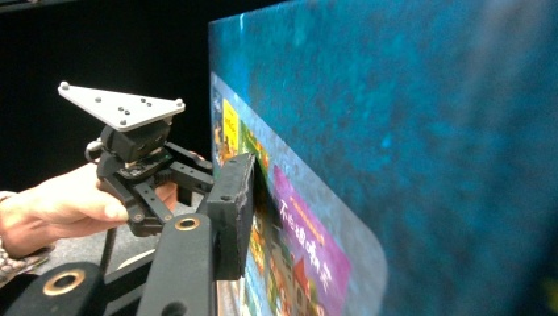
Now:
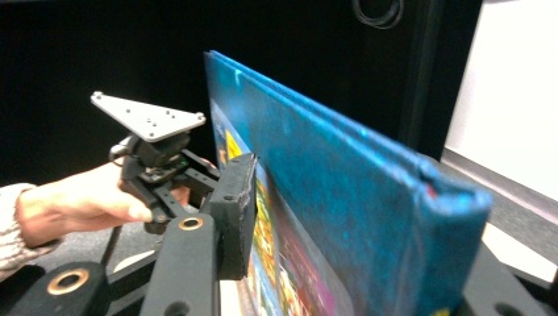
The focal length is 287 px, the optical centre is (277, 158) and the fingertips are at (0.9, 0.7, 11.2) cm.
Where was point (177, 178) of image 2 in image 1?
[160, 173]
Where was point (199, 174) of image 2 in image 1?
[185, 167]
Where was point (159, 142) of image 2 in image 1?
[133, 132]
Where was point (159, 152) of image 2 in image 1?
[135, 143]
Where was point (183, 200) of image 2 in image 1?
[172, 198]
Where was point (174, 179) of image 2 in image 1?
[157, 174]
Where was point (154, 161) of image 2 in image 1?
[131, 154]
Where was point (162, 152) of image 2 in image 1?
[139, 143]
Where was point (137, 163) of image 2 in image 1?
[115, 159]
